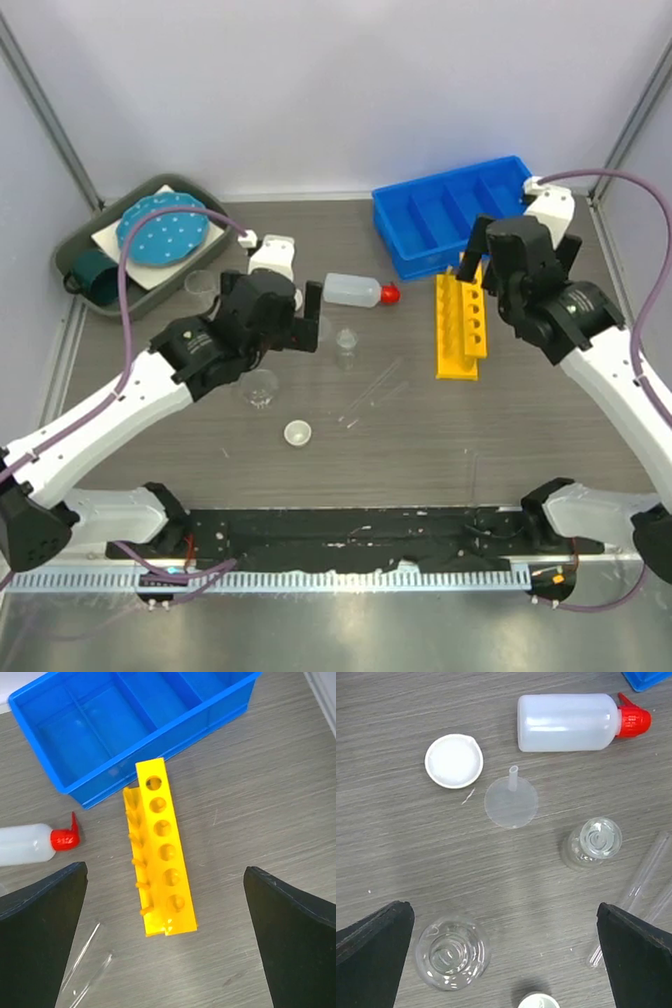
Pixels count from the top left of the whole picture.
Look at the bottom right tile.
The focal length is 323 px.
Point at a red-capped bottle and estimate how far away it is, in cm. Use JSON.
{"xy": [568, 723], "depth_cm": 34.3}
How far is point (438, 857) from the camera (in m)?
0.37
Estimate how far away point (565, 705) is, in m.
0.34
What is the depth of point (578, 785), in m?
0.39
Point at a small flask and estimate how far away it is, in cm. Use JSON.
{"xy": [451, 952], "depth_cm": 30.6}
